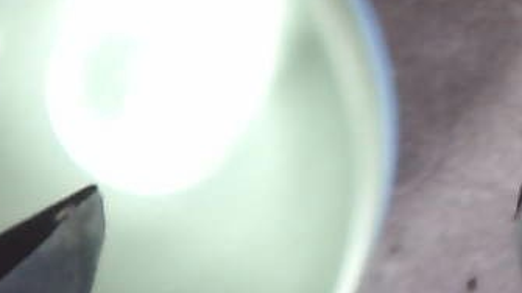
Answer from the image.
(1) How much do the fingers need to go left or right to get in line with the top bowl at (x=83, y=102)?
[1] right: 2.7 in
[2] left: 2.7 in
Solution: 2
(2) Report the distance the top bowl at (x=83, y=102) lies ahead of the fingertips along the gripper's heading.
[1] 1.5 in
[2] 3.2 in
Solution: 2
